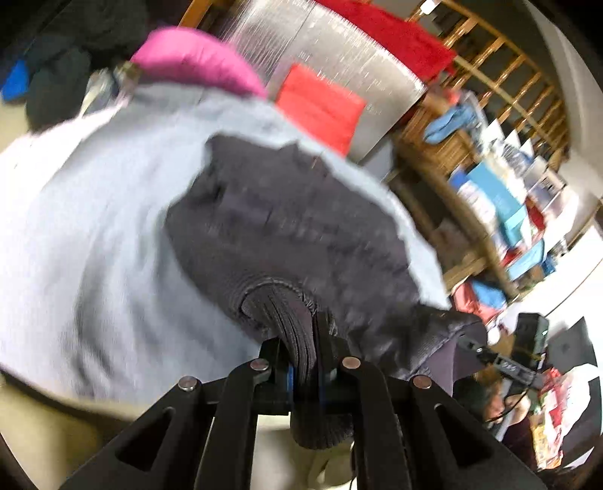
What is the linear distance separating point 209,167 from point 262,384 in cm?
34.6

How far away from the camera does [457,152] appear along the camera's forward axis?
74.7 cm

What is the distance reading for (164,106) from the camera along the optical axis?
428 millimetres

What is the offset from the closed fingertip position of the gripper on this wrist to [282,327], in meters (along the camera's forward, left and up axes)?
(-0.021, 0.009, 0.001)

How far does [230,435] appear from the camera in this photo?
47 mm

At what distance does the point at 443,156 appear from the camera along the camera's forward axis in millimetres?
785

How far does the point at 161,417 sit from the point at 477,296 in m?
1.552

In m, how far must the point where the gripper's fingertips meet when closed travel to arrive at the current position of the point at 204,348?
0.148

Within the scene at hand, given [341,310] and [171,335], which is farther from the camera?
[341,310]

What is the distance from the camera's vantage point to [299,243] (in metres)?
0.353

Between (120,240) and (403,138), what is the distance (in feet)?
3.820

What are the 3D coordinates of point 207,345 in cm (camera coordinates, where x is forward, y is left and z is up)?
(22.2, 10.0, -9.3)

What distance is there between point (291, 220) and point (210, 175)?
0.474 ft

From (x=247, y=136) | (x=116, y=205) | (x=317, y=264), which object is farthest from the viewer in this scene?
(x=247, y=136)

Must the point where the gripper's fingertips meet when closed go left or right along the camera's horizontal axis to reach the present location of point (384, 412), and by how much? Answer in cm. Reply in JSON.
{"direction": "right", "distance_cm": 2.5}

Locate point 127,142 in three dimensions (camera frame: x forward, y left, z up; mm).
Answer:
(296, 318, 214)

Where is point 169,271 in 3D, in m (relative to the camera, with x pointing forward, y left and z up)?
(0.232, 0.148, -0.015)

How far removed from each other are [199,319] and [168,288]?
4.8 cm

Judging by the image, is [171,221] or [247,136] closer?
[171,221]

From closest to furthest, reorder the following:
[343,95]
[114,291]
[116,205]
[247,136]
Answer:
[114,291] → [116,205] → [247,136] → [343,95]

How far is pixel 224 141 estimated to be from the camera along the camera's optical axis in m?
0.389

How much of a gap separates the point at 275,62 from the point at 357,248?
97.5 cm

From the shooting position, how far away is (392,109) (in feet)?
3.133

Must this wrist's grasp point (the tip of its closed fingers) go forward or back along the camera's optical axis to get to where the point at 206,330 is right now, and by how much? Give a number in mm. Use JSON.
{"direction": "forward", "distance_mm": 98}

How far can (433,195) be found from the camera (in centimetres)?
117.2

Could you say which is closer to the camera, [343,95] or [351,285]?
[351,285]

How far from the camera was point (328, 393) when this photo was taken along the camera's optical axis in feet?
0.228
